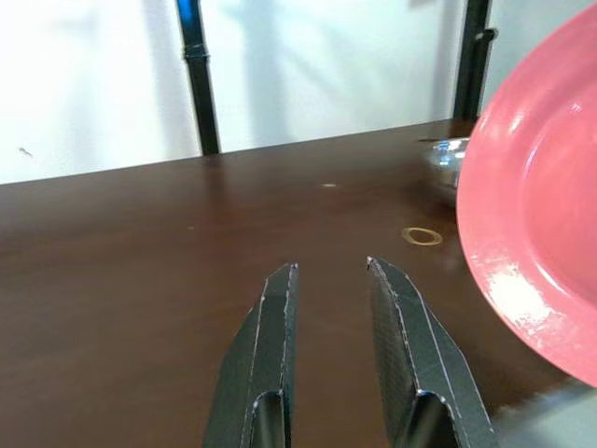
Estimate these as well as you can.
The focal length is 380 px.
1. Report the depth value at the surface at (571,63).
[a] 16.6 cm [b] 11.0 cm [c] 24.9 cm
c
2. What distance is there between the surface at (583,147) and the surface at (577,133)?
0.9 cm
3. Camera-to-surface at (479,247) range?
[a] 40.5 cm [b] 24.2 cm
b
4. How far into the scene is the surface at (518,108), counting from the camera?
[a] 14.2 cm [b] 23.3 cm
b
